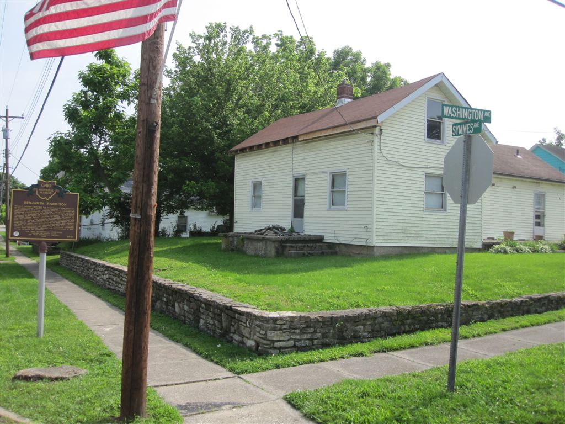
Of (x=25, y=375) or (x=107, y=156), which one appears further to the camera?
(x=107, y=156)

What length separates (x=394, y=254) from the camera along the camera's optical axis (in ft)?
50.1

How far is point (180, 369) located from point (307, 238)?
10003 mm

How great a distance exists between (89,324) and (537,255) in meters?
13.8

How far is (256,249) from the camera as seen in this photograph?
16.4m

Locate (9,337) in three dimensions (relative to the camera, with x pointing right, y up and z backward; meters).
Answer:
(-4.38, -2.00, -7.87)

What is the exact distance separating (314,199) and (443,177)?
1143 cm

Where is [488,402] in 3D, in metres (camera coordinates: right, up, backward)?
(2.01, -1.87, -4.81)

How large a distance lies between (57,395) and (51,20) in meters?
4.13

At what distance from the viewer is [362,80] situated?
4441 cm

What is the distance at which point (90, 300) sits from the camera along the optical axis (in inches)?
507

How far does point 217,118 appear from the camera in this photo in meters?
26.2

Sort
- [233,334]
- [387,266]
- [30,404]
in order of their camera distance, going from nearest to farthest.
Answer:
[30,404]
[233,334]
[387,266]

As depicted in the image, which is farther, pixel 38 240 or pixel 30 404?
pixel 38 240

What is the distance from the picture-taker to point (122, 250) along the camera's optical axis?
67.1ft

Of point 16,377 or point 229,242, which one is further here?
point 229,242

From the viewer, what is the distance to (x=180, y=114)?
2589 centimetres

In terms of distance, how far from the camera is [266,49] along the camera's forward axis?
104ft

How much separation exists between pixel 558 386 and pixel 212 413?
3.60 metres

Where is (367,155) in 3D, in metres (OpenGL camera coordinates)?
(2.62, 1.75, -15.20)

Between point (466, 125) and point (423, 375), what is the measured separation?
9.66ft

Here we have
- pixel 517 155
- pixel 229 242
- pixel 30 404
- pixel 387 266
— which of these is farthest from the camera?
pixel 517 155

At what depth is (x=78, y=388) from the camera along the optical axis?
5391 mm
